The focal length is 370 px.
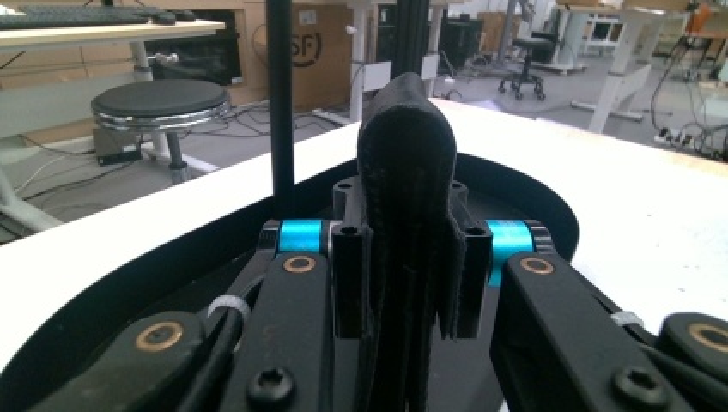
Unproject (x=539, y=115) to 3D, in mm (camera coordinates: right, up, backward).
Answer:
(1271, 632, -2653)

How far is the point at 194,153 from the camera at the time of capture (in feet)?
5.933

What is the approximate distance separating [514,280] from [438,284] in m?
0.017

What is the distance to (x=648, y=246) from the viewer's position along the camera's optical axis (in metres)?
0.247

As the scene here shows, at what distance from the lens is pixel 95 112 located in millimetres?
834

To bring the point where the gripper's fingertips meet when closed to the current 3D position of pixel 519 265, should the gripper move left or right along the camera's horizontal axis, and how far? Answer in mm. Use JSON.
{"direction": "right", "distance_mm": 19}

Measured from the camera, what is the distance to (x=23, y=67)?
4.345ft

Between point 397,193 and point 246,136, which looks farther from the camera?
point 246,136

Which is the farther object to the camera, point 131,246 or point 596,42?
point 596,42

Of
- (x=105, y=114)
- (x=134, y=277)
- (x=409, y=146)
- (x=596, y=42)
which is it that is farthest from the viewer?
(x=596, y=42)

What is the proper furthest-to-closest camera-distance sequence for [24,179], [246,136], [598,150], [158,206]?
[246,136] > [24,179] > [598,150] > [158,206]

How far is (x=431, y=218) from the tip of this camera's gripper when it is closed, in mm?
34

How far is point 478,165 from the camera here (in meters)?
0.282

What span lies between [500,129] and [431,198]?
40.2 centimetres

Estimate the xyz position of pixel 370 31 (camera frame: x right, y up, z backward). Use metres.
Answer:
(0.040, 0.926, -1.992)

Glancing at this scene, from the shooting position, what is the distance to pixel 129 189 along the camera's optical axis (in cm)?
151.7

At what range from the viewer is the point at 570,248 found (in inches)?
8.09

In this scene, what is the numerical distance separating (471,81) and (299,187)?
11.698ft

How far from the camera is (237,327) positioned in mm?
65

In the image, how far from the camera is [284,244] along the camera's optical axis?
0.285ft

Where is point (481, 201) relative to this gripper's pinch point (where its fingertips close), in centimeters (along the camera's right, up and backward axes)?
(7.8, 0.8, -16.5)

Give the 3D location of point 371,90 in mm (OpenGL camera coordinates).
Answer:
(53, 662, -2160)

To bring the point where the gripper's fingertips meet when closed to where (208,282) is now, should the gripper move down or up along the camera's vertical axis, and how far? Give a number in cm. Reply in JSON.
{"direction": "down", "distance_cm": 3.4}

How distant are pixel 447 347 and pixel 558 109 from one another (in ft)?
10.309

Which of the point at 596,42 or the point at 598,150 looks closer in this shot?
the point at 598,150

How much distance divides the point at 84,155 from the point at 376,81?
1.510m

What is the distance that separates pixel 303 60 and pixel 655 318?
2.336 meters
